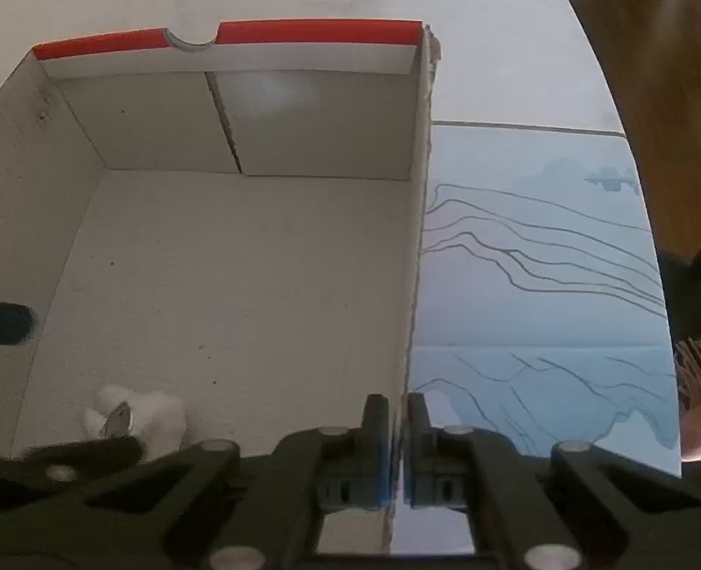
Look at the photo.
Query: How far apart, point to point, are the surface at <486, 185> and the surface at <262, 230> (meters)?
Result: Close to 0.128 m.
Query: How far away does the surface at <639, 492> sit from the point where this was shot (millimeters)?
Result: That's 68 mm.
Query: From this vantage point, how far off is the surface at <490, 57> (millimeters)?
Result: Roughly 345 mm.
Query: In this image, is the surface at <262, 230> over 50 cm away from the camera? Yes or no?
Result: No.
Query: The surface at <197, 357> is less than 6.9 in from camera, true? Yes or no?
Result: No.
